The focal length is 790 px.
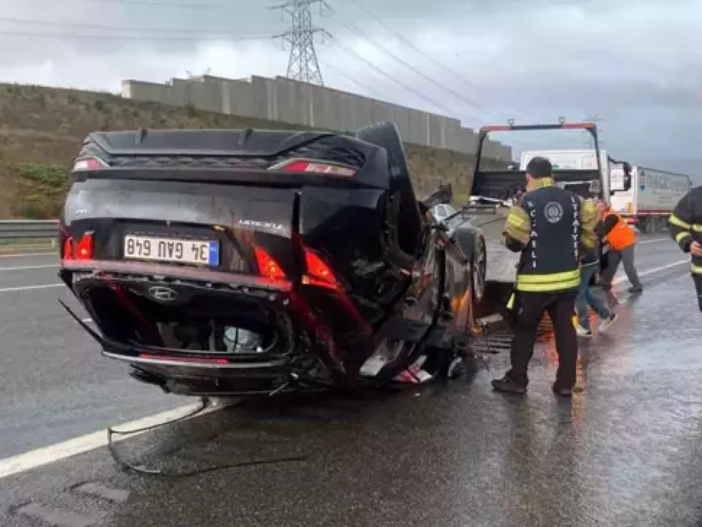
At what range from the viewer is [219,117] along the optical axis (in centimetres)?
4121

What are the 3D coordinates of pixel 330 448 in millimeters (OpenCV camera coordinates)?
(-111, 1010, 4321)

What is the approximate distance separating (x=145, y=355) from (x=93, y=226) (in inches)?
28.6

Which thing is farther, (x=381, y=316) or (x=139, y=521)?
(x=381, y=316)

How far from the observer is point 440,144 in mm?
57150

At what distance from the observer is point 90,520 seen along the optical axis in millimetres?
3351

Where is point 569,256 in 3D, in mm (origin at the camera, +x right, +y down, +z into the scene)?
(1524, -46, 5459)

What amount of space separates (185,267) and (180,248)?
3.7 inches

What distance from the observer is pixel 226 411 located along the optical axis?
16.4 feet

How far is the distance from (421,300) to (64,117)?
33879mm

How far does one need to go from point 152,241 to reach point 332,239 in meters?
0.85

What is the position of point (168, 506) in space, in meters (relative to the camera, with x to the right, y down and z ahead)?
(-0.81, 1.07, 3.51)

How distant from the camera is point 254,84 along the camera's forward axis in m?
43.1

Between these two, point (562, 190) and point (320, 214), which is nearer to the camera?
point (320, 214)

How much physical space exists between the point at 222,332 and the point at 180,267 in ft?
2.47

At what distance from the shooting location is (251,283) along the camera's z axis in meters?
3.61

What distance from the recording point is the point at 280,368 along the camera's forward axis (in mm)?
3959

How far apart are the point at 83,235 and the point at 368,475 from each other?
1837mm

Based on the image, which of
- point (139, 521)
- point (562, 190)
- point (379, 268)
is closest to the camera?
point (139, 521)

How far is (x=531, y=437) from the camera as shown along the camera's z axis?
452cm

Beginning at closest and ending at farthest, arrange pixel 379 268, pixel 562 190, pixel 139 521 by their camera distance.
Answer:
1. pixel 139 521
2. pixel 379 268
3. pixel 562 190

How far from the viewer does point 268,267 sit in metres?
3.60

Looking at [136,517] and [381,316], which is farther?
[381,316]
